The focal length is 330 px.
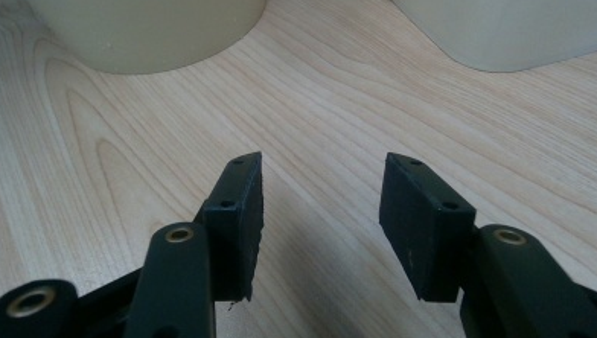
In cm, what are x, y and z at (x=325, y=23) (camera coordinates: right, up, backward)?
(1.6, 8.8, -20.0)

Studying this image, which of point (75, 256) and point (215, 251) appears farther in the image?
point (75, 256)

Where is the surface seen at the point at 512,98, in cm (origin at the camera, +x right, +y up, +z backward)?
(10.0, 3.3, -15.6)

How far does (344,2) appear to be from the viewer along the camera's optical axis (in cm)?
21.3

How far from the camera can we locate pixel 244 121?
0.520ft

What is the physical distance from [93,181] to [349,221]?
112mm

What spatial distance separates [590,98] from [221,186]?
172 mm

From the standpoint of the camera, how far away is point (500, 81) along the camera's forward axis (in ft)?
0.534

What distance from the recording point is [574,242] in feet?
0.379

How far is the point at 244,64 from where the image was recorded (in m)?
0.183

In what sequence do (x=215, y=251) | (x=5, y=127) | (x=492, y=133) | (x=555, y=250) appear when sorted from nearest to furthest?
1. (x=215, y=251)
2. (x=555, y=250)
3. (x=492, y=133)
4. (x=5, y=127)

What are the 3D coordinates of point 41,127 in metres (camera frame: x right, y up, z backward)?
(-0.132, 0.022, -0.166)

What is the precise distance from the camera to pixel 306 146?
147 millimetres

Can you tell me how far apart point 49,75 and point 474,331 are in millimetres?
237

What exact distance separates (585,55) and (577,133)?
57 mm

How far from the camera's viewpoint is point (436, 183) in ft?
0.261

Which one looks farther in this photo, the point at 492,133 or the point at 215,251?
the point at 492,133

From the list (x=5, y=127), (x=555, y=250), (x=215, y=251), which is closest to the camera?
(x=215, y=251)

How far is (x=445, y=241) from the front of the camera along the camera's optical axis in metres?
0.071

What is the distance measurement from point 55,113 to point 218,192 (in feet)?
0.490

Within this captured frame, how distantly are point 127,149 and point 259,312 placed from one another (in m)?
0.099

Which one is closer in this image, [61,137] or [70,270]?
[70,270]

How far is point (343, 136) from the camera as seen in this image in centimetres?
14.9
